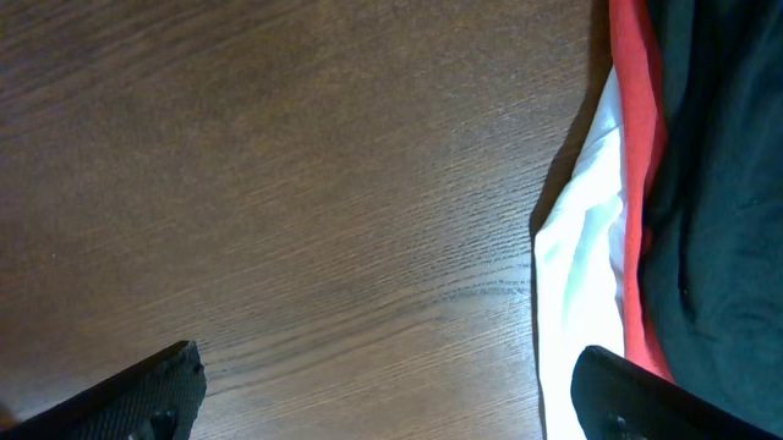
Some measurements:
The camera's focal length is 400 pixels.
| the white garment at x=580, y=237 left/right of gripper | Right |
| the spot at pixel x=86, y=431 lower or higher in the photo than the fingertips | Lower |
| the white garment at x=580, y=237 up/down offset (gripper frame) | 27 mm down |
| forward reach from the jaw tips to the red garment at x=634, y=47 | 118 mm |
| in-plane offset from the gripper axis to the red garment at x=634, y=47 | 108 mm right and 68 mm up |
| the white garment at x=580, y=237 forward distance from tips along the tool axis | 118 mm |
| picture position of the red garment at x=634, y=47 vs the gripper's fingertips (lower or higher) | Higher |
